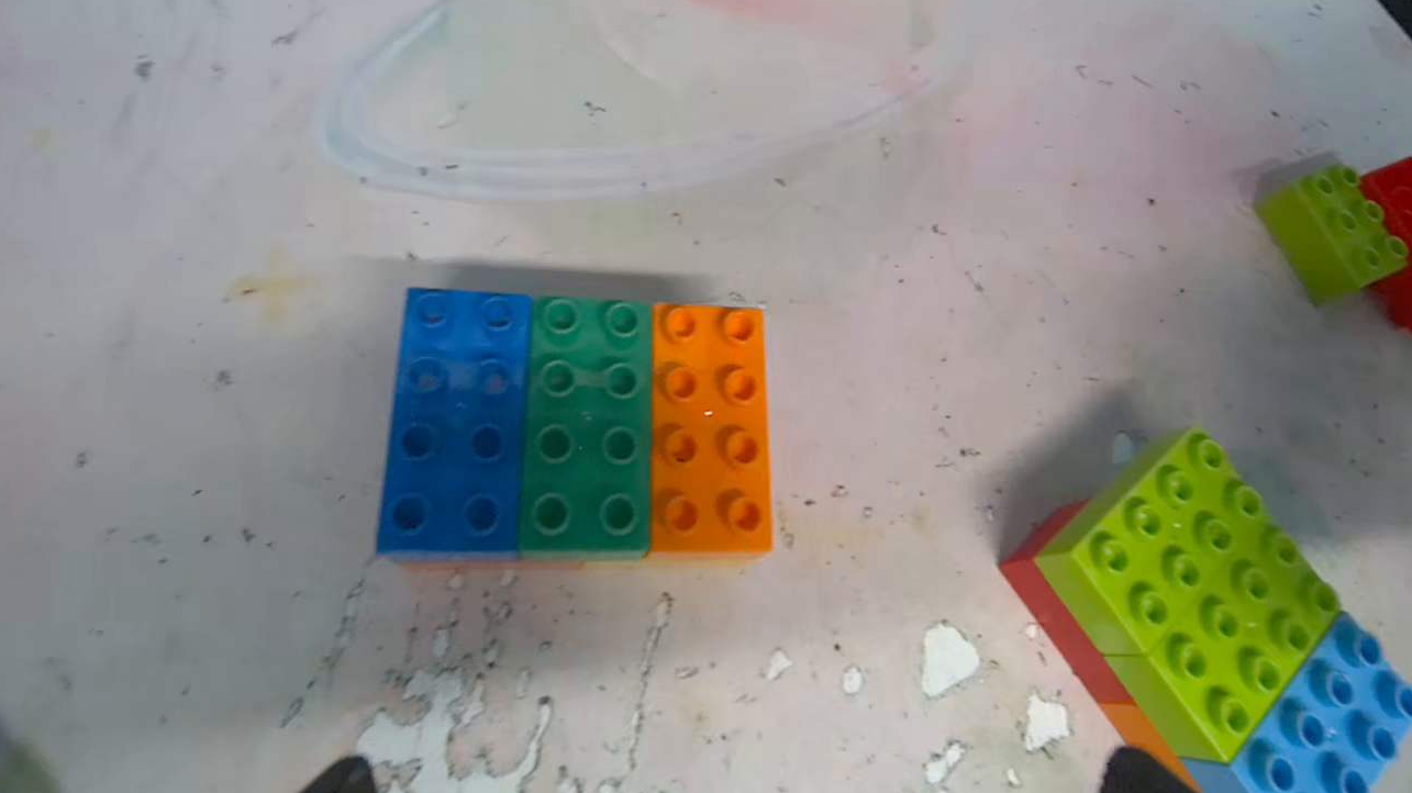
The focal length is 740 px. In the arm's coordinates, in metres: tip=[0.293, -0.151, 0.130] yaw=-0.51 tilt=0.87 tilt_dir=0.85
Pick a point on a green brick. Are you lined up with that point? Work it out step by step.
Green brick: at (590, 344)
Going straight down, the gripper lands at: (634, 707)
Error right in the image ≈ -0.020 m
Error up in the image ≈ 0.085 m
Image right, in the arm's axes = (cos(yaw), sin(yaw)) = (cos(-0.51), sin(-0.51)) = (0.873, -0.488)
Image up, in the arm's axes = (-sin(yaw), cos(yaw)) = (0.488, 0.873)
Move = error right · image right + error up · image up = -0.020 · (0.873, -0.488) + 0.085 · (0.488, 0.873) = (0.024, 0.084) m
New position = tip + move = (0.293, -0.151) + (0.024, 0.084) = (0.317, -0.067) m
Length of the move = √(0.024² + 0.084²) = 0.087 m
Lined up (within 0.02 m)? 0.087 ≥ 0.02, so no
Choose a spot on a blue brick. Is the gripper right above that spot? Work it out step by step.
Blue brick: at (451, 481)
Going straight down, the gripper lands at: (634, 707)
Error right in the image ≈ -0.051 m
Error up in the image ≈ 0.050 m
Image right, in the arm's axes = (cos(yaw), sin(yaw)) = (cos(-0.51), sin(-0.51)) = (0.873, -0.488)
Image up, in the arm's axes = (-sin(yaw), cos(yaw)) = (0.488, 0.873)
Move = error right · image right + error up · image up = -0.051 · (0.873, -0.488) + 0.050 · (0.488, 0.873) = (-0.020, 0.069) m
New position = tip + move = (0.293, -0.151) + (-0.020, 0.069) = (0.273, -0.082) m
Length of the move = √((-0.020)² + 0.069²) = 0.072 m
Lined up (within 0.02 m)? 0.072 ≥ 0.02, so no
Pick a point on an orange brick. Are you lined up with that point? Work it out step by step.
Orange brick: at (708, 339)
Going straight down, the gripper lands at: (634, 707)
Error right in the image ≈ 0.012 m
Error up in the image ≈ 0.088 m
Image right, in the arm's axes = (cos(yaw), sin(yaw)) = (cos(-0.51), sin(-0.51)) = (0.873, -0.488)
Image up, in the arm's axes = (-sin(yaw), cos(yaw)) = (0.488, 0.873)
Move = error right · image right + error up · image up = 0.012 · (0.873, -0.488) + 0.088 · (0.488, 0.873) = (0.053, 0.071) m
New position = tip + move = (0.293, -0.151) + (0.053, 0.071) = (0.346, -0.080) m
Length of the move = √(0.053² + 0.071²) = 0.089 m
Lined up (within 0.02 m)? 0.089 ≥ 0.02, so no
